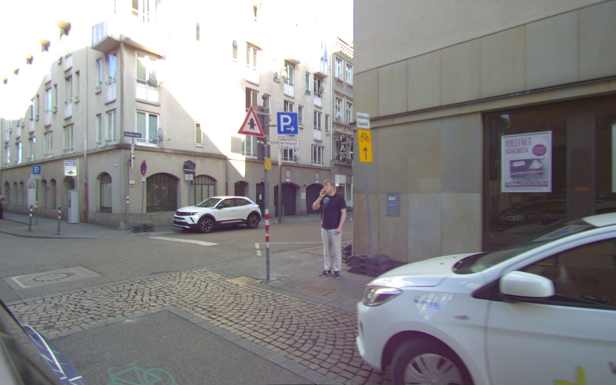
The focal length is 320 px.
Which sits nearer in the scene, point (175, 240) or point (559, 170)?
point (559, 170)

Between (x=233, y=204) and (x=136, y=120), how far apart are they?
573cm

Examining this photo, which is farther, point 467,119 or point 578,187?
point 467,119

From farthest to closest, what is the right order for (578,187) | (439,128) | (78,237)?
(78,237) > (439,128) > (578,187)

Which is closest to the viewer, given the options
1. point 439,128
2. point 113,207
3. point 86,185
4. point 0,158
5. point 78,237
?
point 439,128

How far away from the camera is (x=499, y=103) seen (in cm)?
490

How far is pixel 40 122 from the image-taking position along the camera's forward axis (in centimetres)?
2074

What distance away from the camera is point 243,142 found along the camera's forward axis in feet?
64.3

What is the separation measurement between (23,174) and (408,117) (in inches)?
1095

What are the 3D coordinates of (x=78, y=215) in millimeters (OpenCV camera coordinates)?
(-11294, 1176, 16080)

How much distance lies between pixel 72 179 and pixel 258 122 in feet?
58.5

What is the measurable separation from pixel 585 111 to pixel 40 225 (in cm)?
2220

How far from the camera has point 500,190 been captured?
16.7 feet

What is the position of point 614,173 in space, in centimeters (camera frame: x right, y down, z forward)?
(405, -22, 417)

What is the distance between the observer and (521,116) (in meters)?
4.81

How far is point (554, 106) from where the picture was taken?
4648mm

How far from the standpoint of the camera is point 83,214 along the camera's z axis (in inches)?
633

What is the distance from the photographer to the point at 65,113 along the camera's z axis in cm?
1805

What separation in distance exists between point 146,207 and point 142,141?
2.95 metres

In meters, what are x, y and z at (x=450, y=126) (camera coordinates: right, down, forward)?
(2.49, -1.06, 5.42)

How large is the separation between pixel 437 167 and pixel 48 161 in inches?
889

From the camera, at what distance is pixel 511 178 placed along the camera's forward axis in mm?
4962

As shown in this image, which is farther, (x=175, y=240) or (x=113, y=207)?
(x=113, y=207)
